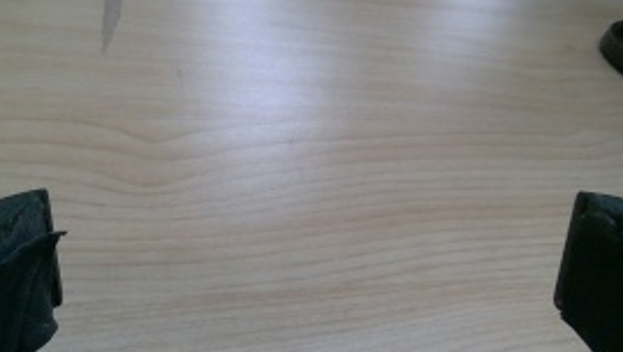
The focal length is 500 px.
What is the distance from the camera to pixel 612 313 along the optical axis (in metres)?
0.085

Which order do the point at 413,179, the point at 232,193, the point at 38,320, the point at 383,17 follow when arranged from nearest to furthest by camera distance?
the point at 38,320
the point at 232,193
the point at 413,179
the point at 383,17

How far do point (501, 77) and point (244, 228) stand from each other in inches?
8.01

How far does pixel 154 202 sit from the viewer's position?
0.176m

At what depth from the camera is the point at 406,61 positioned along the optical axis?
299mm

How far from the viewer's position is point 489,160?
0.243 m

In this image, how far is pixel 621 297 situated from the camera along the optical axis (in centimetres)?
8.3

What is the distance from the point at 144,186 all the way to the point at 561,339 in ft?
0.503

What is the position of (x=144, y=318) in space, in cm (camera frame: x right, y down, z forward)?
(-4.9, 4.2, 14.2)

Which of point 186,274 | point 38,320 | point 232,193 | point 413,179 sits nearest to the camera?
point 38,320

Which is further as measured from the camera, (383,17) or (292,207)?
(383,17)

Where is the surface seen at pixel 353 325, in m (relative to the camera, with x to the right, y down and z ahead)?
(0.013, 0.047, 0.158)

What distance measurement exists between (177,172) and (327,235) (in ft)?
0.203

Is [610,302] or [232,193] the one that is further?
[232,193]

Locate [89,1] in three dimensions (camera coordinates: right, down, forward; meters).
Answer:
(-0.123, -0.097, 0.270)

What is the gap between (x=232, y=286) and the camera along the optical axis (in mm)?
158

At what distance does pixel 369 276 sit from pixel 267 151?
0.069 m

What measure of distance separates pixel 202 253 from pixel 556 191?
16.4cm

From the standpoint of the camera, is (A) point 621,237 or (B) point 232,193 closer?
(A) point 621,237

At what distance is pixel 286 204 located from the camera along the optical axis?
0.624ft

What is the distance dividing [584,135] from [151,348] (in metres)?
0.247

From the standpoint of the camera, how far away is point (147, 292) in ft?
0.485

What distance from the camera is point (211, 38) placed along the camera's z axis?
269 millimetres
